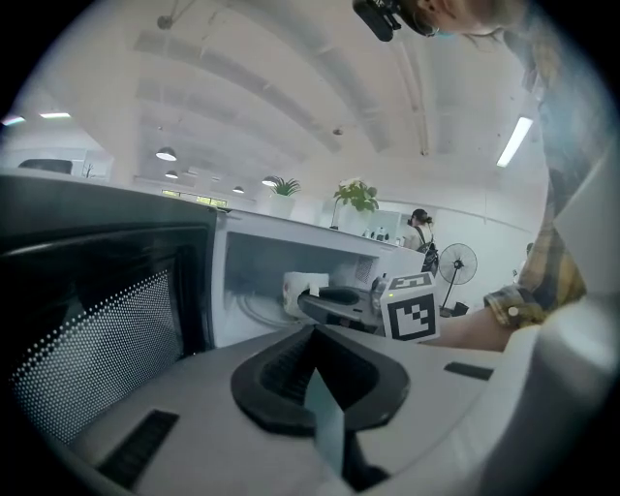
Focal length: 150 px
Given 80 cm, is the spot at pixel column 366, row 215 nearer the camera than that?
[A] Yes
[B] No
[A] Yes

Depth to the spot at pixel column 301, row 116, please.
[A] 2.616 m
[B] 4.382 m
[A] 2.616 m

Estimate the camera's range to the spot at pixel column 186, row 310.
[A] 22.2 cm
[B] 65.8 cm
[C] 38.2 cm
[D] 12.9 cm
[D] 12.9 cm

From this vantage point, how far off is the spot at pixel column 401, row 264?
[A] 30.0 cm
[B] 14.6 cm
[A] 30.0 cm

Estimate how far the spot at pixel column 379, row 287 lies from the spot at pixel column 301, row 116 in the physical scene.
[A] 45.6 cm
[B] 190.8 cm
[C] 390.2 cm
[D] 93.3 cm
[C] 390.2 cm

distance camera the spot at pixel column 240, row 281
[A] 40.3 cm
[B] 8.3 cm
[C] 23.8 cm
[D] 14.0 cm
[A] 40.3 cm

